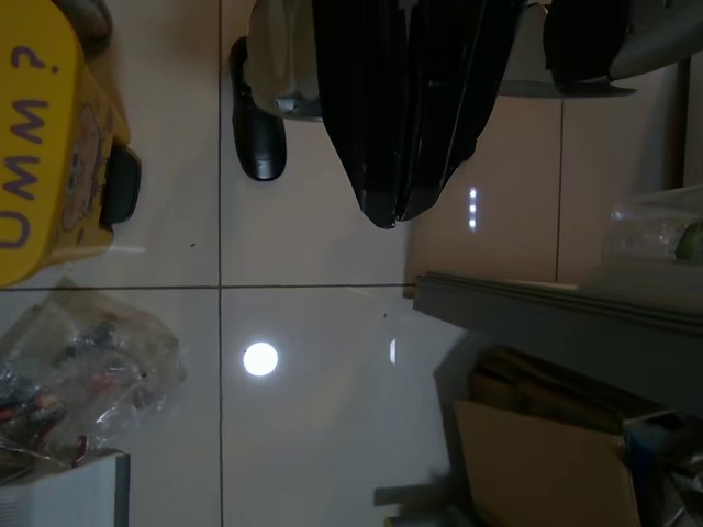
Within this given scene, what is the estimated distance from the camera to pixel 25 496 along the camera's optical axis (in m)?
0.449

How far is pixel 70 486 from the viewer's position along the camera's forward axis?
18.52 inches

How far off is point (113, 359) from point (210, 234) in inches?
7.57

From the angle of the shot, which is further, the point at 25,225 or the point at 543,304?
the point at 543,304

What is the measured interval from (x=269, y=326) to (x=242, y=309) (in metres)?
0.045

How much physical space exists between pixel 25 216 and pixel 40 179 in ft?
0.077

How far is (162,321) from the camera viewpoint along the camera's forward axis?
0.542 m

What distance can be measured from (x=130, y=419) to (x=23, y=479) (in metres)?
0.104

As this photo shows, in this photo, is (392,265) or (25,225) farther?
(392,265)

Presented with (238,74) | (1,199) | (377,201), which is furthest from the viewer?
(238,74)

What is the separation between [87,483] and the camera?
479 millimetres

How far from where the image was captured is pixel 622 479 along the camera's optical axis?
37.5 cm

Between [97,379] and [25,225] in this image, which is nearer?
[25,225]

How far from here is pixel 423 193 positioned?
86mm

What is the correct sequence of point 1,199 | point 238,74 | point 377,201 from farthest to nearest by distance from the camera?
point 238,74 > point 1,199 > point 377,201

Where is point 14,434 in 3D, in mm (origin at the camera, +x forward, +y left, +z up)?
(427, 334, -162)

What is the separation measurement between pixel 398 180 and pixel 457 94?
0.75 inches

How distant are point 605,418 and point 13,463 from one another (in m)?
0.577

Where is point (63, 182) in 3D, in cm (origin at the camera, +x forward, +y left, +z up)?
(26.2, 17.6, 5.4)

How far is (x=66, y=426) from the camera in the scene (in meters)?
0.448

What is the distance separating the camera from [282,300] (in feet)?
2.001

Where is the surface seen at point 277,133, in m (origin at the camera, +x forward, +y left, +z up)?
(0.562, 0.097, 0.178)

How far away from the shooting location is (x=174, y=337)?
54.6 cm
